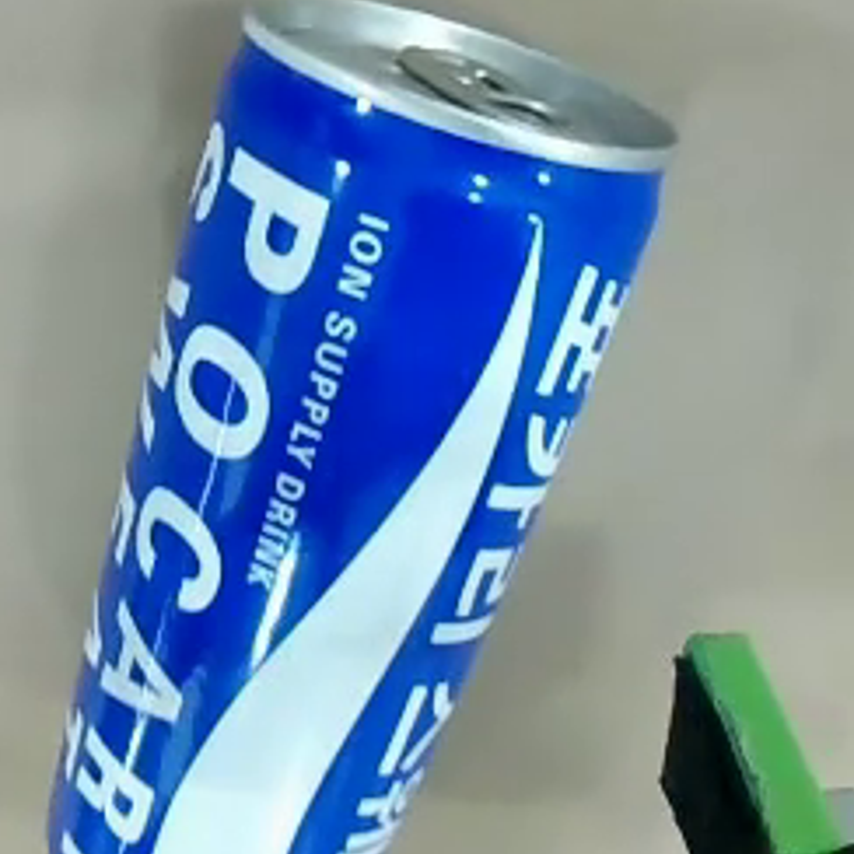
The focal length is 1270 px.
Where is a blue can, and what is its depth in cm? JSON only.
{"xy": [418, 201], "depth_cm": 12.1}
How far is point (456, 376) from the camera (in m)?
0.128
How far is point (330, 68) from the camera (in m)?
0.122
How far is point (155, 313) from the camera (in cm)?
18.5
